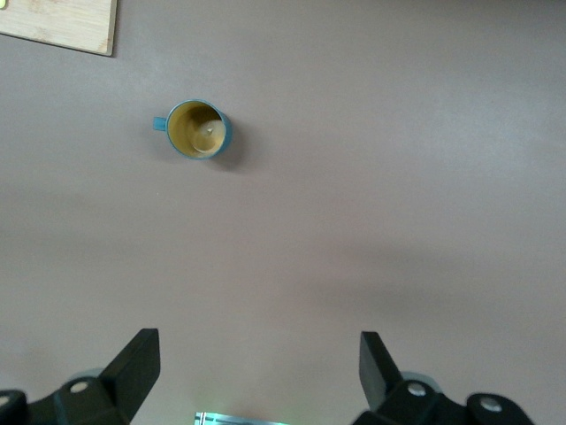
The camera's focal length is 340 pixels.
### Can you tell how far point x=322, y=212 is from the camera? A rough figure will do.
Roughly 23 inches

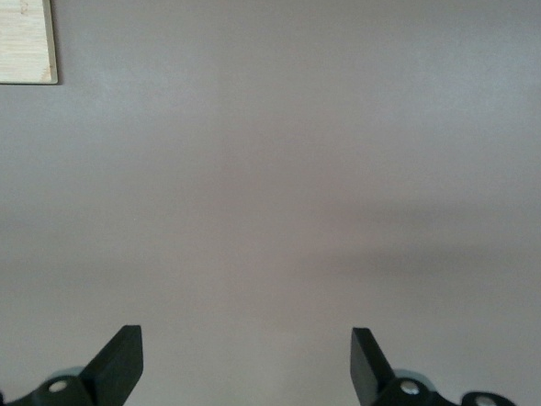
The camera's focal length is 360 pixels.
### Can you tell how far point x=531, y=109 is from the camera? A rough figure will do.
Roughly 21 inches

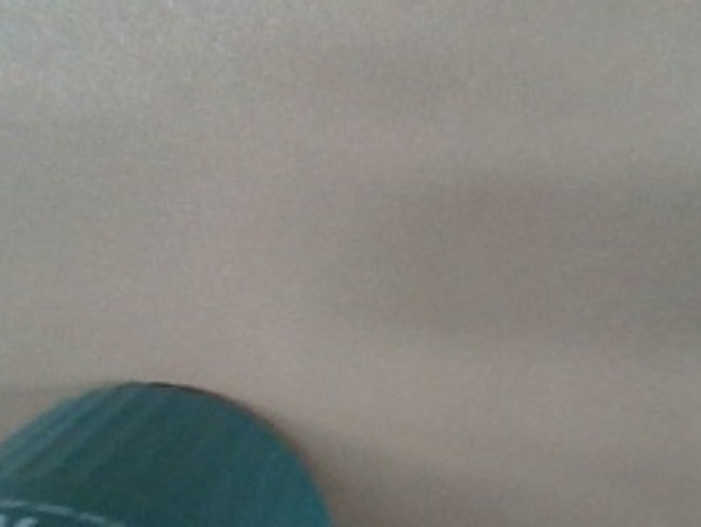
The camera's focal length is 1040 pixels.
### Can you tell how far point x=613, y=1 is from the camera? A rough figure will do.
Roughly 7 inches

